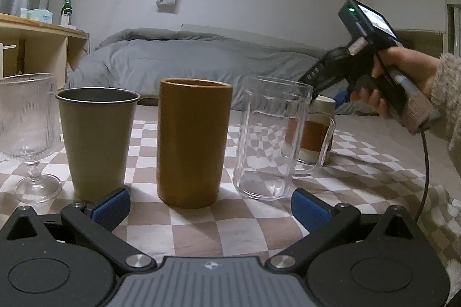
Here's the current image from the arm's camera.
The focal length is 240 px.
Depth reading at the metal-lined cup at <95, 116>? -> The depth is 184 mm.
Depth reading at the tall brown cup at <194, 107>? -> The depth is 206 mm.
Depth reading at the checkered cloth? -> The depth is 330 mm.
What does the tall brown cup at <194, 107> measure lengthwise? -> 136 mm, roughly.
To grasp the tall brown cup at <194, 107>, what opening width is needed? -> 65 mm
